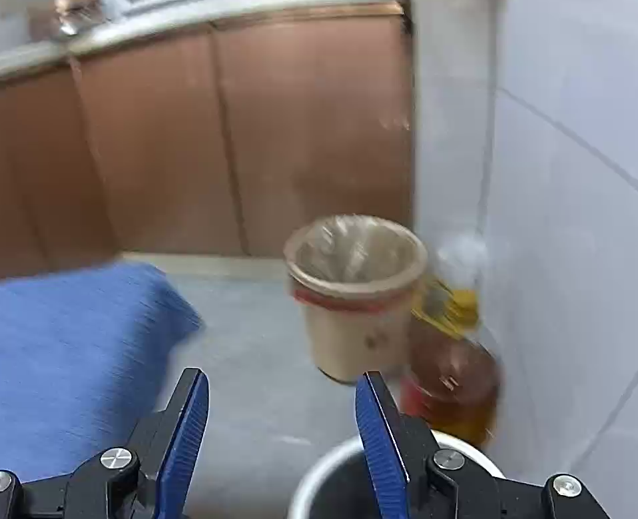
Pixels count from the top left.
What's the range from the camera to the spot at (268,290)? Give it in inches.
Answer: 47.4 in
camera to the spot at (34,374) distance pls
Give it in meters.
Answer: 0.291 m
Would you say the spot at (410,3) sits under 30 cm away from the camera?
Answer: no
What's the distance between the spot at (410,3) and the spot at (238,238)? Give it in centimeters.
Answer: 78.7 cm
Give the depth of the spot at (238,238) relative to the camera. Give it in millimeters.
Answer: 1172 mm
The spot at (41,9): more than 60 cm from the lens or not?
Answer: yes
